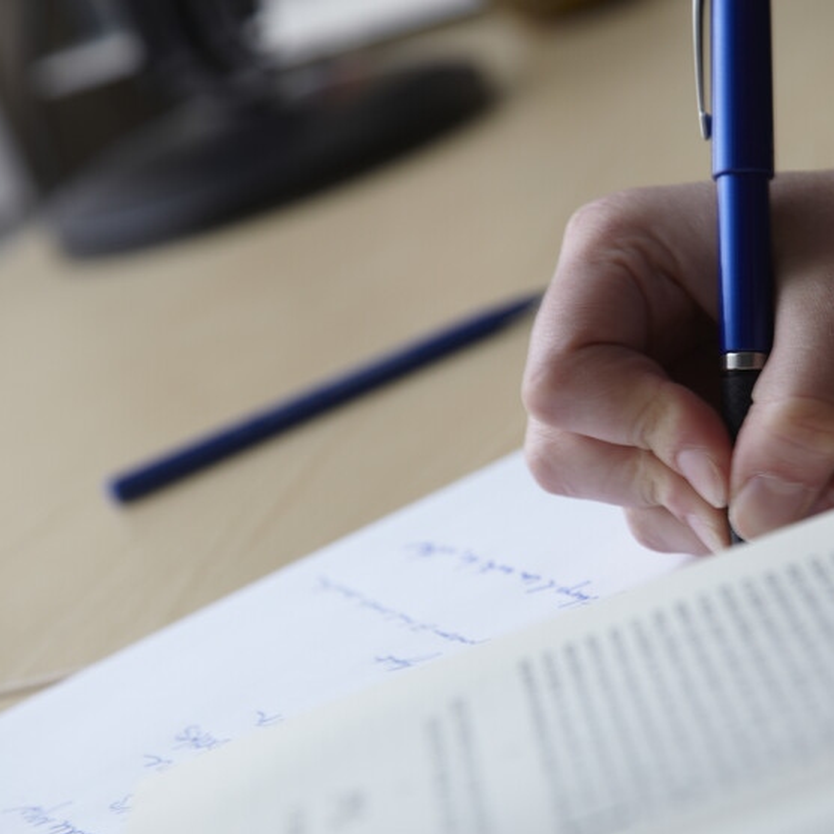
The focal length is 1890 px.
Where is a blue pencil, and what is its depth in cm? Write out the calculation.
Location: (312, 402)
Opposite edges: (111, 491), (536, 297)
Apparent span = sqrt((536 - 111)**2 + (491 - 297)**2) = 467 px
Actual span ~ 13.9 cm
Depth = focal length * actual span / apparent span = 1890 * 13.9 / 467 = 56.3 cm
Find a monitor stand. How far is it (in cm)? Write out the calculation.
Location: (252, 156)
Opposite edges: (51, 222), (482, 81)
Apparent span = sqrt((482 - 51)**2 + (222 - 81)**2) = 453 px
Actual span ~ 20.1 cm
Depth = focal length * actual span / apparent span = 1890 * 20.1 / 453 = 83.9 cm
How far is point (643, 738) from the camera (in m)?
0.32
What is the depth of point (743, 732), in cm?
31.1
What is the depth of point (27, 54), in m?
1.03
